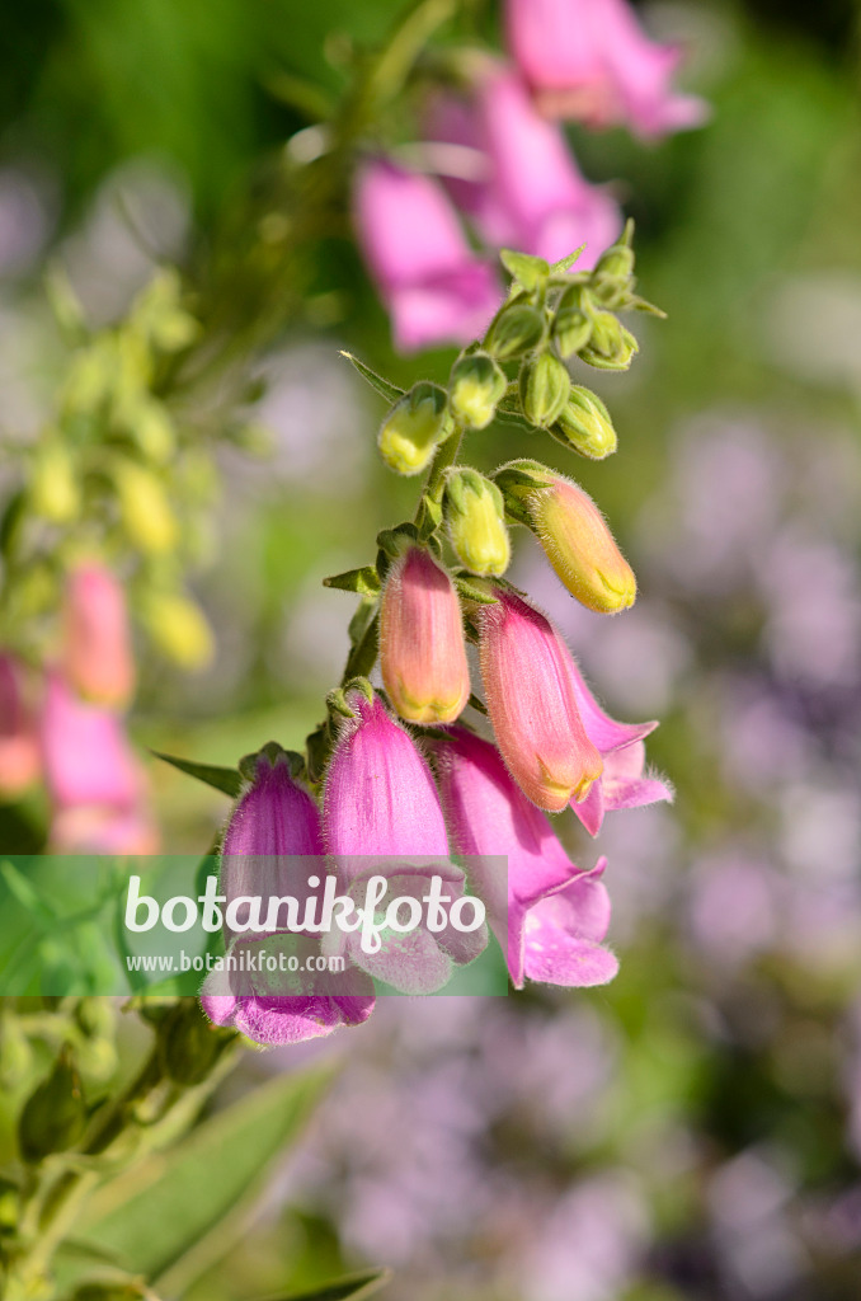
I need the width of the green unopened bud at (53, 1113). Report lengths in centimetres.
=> 0.9cm, roughly.
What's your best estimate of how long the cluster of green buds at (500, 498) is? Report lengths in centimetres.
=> Around 8.1cm, longest side.
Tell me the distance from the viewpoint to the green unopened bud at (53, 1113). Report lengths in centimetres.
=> Approximately 25.2cm.
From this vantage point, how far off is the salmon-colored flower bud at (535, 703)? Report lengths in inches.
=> 9.5in, roughly.
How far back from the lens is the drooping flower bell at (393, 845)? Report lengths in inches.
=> It's roughly 9.1in from the lens.
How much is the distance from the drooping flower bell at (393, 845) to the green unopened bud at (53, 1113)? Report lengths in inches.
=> approx 2.6in
